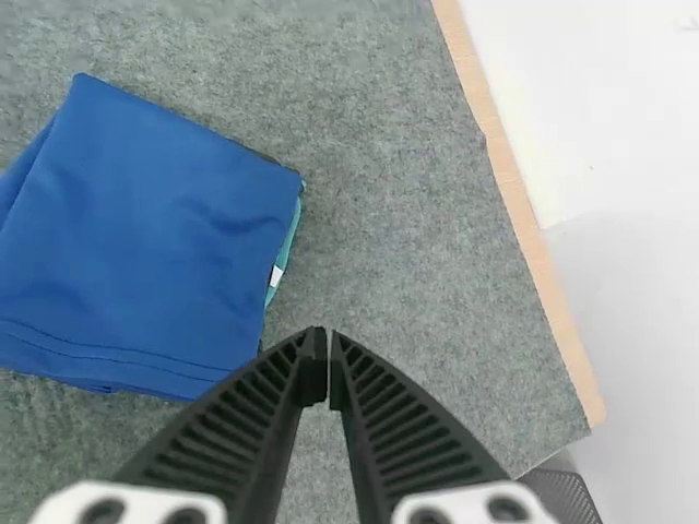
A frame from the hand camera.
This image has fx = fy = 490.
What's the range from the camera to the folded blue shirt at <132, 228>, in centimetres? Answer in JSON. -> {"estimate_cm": 28}
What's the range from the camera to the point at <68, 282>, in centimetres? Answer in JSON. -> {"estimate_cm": 25}
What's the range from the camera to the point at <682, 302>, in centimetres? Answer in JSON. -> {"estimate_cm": 49}
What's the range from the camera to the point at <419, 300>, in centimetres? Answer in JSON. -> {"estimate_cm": 41}
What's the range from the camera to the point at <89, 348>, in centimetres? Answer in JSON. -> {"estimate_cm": 25}
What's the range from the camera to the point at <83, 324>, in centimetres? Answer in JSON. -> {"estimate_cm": 25}
